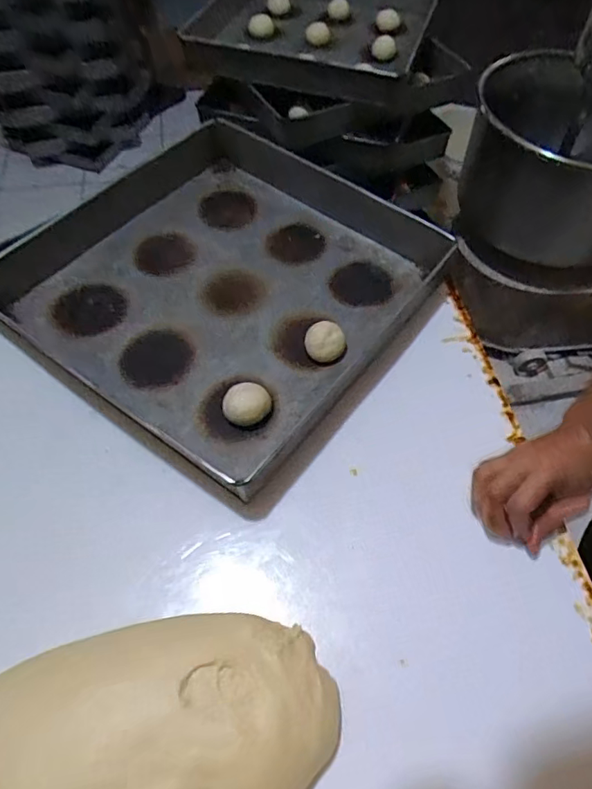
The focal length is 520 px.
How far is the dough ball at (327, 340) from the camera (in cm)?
60.3
